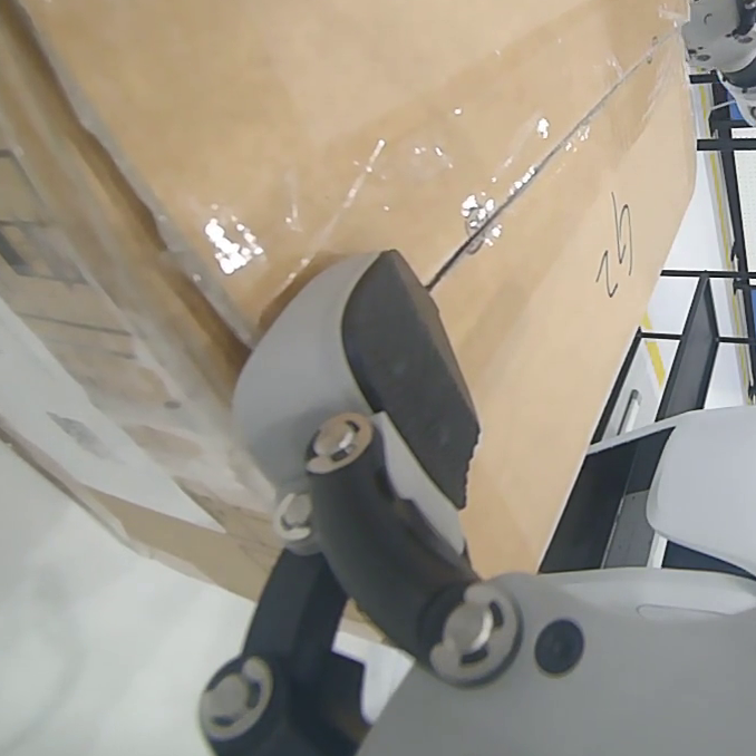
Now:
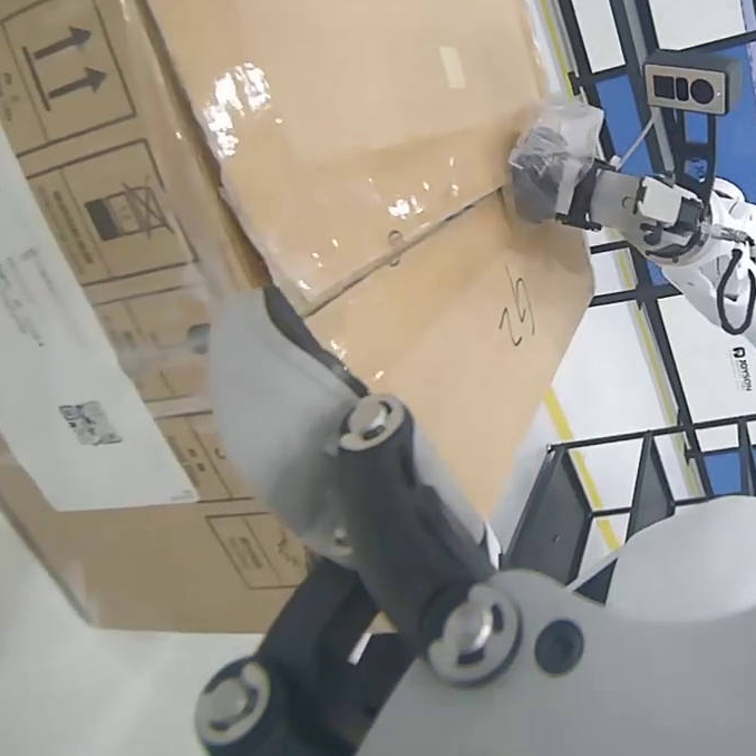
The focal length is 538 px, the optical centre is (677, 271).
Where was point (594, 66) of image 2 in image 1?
out of view
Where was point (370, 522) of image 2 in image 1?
on the gripper
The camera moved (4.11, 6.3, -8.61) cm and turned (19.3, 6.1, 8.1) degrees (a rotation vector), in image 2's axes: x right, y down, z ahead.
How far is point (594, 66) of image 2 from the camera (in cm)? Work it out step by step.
In image 1: out of view, so can't triangulate
Estimated depth ≈ 306.9 cm
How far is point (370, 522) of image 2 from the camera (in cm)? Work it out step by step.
In image 1: it moves with the camera, so can't triangulate
Estimated depth ≈ 6.8 cm
